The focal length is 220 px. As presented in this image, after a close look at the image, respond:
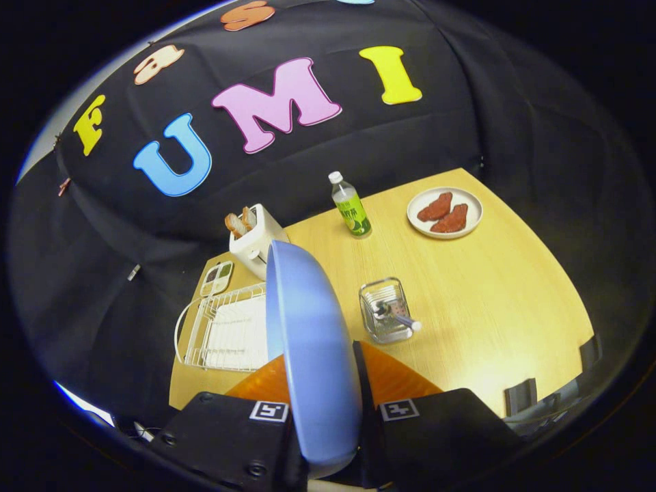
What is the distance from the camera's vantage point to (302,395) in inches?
2.58

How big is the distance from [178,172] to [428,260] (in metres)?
0.869

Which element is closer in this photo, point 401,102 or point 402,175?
point 401,102

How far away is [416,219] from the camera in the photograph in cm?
54.5

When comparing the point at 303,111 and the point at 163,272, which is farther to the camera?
the point at 163,272

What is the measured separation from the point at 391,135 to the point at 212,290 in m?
0.893

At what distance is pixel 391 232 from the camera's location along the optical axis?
22.45 inches

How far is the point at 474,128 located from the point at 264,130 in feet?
2.649

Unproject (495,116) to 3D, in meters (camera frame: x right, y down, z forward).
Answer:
(0.643, -0.597, 0.529)

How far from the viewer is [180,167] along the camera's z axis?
635 mm

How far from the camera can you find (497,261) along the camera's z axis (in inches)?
14.52

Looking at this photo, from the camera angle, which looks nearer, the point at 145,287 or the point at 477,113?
the point at 477,113

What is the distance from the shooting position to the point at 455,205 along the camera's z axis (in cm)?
51.0

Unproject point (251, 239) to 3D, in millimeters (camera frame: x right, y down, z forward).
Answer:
(-193, -20, 544)

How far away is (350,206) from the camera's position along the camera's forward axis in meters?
0.521

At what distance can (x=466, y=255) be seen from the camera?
41.8 cm

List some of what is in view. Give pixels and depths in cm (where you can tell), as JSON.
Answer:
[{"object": "wooden table", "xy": [480, 314], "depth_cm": 31.6}, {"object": "green-labelled bottle", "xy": [350, 205], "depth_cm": 52.1}, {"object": "light blue plate", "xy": [309, 342]}, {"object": "white wire dish rack", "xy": [213, 331]}, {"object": "small clear basket", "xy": [386, 309]}, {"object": "white plate", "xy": [444, 212], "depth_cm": 51.4}]

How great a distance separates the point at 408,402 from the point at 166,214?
1030 millimetres
